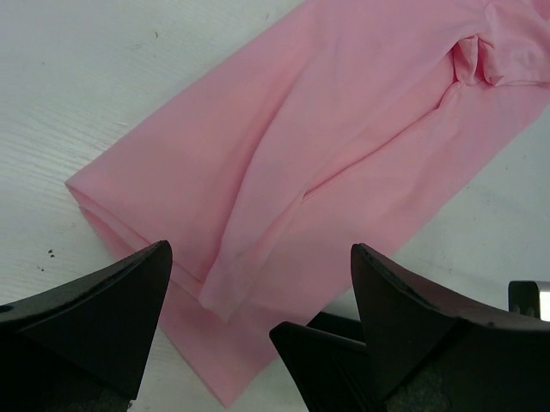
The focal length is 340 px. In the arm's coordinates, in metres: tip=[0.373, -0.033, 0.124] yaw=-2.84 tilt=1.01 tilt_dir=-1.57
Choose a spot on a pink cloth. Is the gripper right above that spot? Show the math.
Pink cloth: at (331, 136)
Where the gripper would land: (205, 239)
Error right in the image ≈ 0.108 m
Error up in the image ≈ 0.089 m
Image right, in the arm's axes = (cos(yaw), sin(yaw)) = (cos(-2.84), sin(-2.84)) = (-0.955, -0.297)
Image up, in the arm's axes = (-sin(yaw), cos(yaw)) = (0.297, -0.955)
Move = error right × image right + error up × image up = 0.108 × (-0.955, -0.297) + 0.089 × (0.297, -0.955) = (-0.077, -0.117) m
Target = tip + move = (0.373, -0.033) + (-0.077, -0.117) = (0.296, -0.150) m
Distance to move = √((-0.077)² + (-0.117)²) = 0.140 m
Lined up (within 0.02 m)? 0.140 ≥ 0.02, so no
